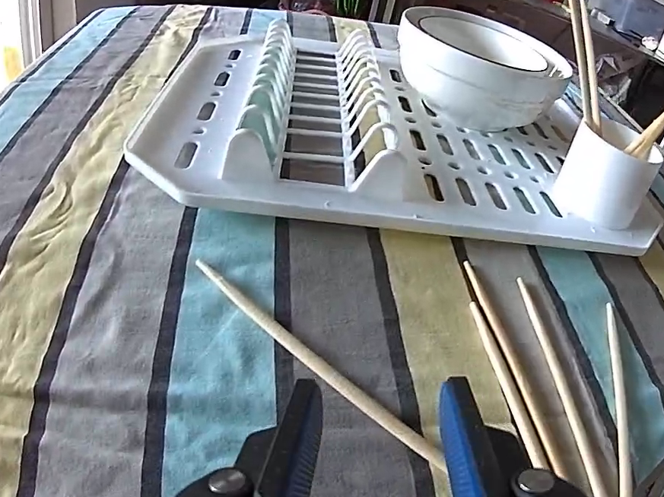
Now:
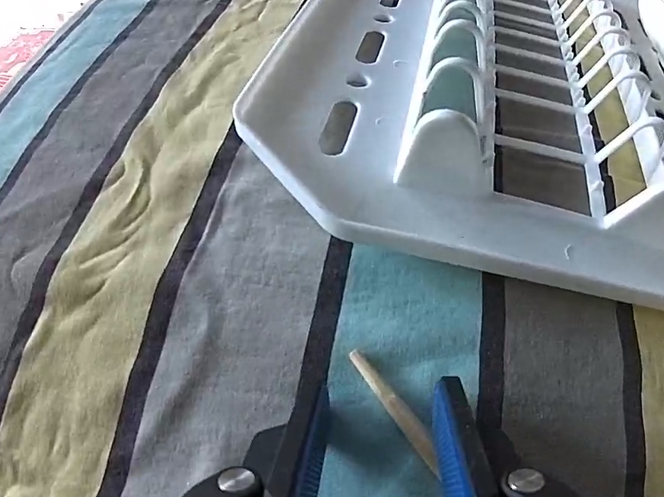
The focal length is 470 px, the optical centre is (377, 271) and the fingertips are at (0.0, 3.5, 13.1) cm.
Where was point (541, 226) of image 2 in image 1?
[310, 192]
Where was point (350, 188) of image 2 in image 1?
[193, 182]
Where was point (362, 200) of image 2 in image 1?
[201, 188]
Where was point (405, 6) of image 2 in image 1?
[231, 84]
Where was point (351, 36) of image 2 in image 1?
[194, 105]
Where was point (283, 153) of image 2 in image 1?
[153, 166]
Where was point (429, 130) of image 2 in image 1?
[233, 143]
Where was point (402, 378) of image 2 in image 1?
[229, 274]
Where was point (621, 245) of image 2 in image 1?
[367, 199]
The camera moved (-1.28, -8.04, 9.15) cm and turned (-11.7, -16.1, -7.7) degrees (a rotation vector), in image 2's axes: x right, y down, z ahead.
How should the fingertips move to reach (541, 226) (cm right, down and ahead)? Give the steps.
In image 1: (310, 192)
Lens distortion: small
With the camera's turn undone = (310, 192) rotated by (11.7, 16.1, 7.7) degrees = (462, 88)
Shift in y = 88 - 226 = -138 px
Pixels from centre = 88 - 271 = -183 px
Depth = (focal length * move down - pixels from centre * move ahead) / shift = (470 * (-8.04) - (-183) * 9.15) / (-138) = (-3778.8 - (-1674.45)) / (-138) = -2104.35 / (-138) = 15.2 cm
Right of the camera ~ 5.6 cm
Down from the camera ~ -1.5 cm
From the fingertips = (right, down, depth) - fingertips = (5.6, -1.5, 15.2) - (0.0, 3.5, 13.1) = (5.6, -5.0, 2.1) cm
Between the fingers? no
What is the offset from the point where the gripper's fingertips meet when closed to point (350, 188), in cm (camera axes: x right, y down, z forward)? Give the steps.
In image 1: (193, 182)
Lens distortion: too large to triangulate
Depth by eye ~ 15.0 cm
Right of the camera = (x - centre x) * depth / focal length = (350 - 377) * 15.0 / 470 = -0.9 cm
Down from the camera = (y - centre y) * depth / focal length = (188 - 271) * 15.0 / 470 = -2.6 cm
From the fingertips = (right, down, depth) - fingertips = (-0.9, -2.6, 15.0) - (0.0, 3.5, 13.1) = (-0.9, -6.1, 1.9) cm
Between the fingers? no
